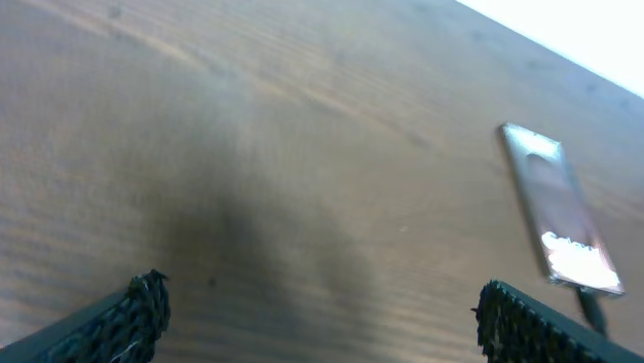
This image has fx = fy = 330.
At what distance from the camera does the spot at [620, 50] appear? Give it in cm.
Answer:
It's 56.4 cm away.
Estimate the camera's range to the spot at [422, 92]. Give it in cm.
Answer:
31.5 cm from the camera.
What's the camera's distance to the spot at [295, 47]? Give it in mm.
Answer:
Somewhere near 277 mm.
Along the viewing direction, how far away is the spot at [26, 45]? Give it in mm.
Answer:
The spot at [26, 45] sits about 185 mm away.
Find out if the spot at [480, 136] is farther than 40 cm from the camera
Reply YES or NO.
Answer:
NO
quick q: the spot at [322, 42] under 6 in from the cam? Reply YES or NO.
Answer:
NO
